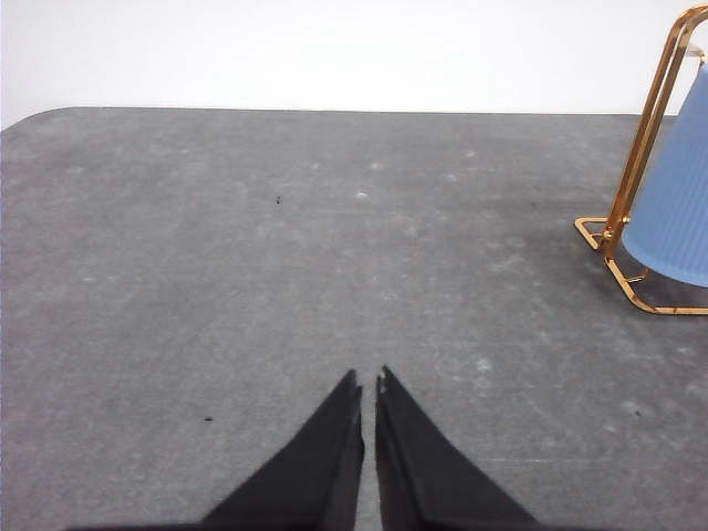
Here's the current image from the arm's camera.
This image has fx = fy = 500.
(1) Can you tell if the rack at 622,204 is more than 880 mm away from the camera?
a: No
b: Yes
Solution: a: No
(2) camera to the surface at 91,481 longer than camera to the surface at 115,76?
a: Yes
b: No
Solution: b: No
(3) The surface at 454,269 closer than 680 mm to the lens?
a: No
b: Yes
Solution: b: Yes
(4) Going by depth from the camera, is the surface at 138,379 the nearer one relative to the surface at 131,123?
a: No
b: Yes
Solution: b: Yes
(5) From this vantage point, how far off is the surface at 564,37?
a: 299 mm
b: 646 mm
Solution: b: 646 mm
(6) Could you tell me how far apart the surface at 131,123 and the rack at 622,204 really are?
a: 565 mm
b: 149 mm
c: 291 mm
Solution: a: 565 mm
